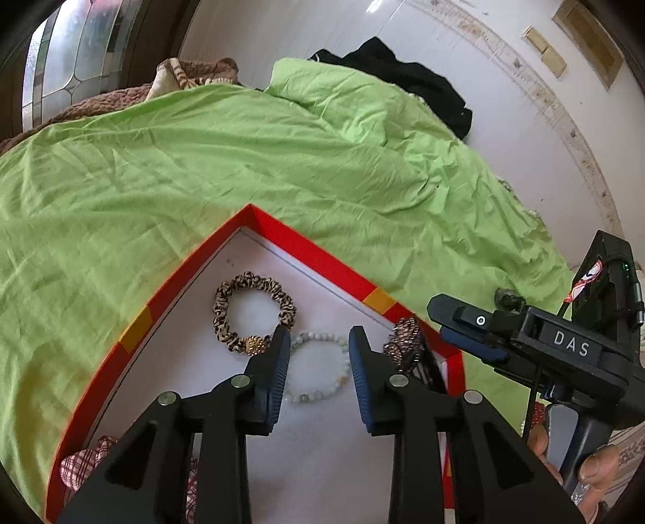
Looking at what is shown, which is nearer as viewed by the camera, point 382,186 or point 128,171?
point 128,171

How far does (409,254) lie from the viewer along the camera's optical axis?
33.9cm

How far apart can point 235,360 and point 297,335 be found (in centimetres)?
4.9

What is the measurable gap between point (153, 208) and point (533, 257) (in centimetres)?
67.3

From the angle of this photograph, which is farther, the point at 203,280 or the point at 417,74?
the point at 417,74

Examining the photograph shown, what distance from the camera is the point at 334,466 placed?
0.12 metres

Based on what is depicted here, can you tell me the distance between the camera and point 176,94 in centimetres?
23.7

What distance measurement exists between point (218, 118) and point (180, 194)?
6.64 inches

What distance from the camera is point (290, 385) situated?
144mm

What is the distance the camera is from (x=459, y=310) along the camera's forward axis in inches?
5.21

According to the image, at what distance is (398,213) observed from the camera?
38.1 centimetres

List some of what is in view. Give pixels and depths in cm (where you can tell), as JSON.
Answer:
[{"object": "pale bead bracelet", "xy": [322, 371]}, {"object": "green bedspread", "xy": [242, 161], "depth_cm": 26.0}, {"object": "leopard scrunchie", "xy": [252, 310], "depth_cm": 16.1}, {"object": "plaid scrunchie", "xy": [84, 467]}, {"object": "red-rimmed white tray", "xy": [310, 248], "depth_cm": 19.8}]

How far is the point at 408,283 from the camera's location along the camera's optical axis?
0.959 feet

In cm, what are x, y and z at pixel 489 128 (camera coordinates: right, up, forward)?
(50.3, 42.1, 52.1)

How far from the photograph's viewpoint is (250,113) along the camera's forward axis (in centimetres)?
29.5

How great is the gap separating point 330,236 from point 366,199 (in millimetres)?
116

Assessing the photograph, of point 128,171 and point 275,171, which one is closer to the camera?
point 128,171

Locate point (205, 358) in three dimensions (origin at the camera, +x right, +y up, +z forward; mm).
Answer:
(-67, -51, 127)
